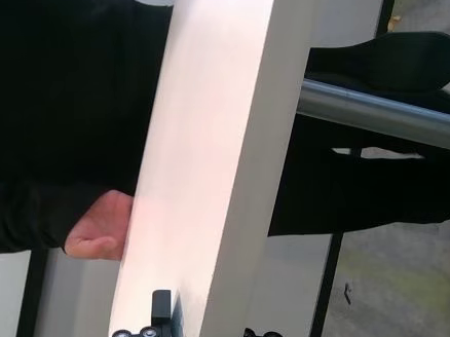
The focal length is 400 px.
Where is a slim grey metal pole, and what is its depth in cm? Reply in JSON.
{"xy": [395, 124], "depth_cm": 33.3}
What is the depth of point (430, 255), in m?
1.049
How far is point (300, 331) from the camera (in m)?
1.512
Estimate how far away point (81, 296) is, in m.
1.354
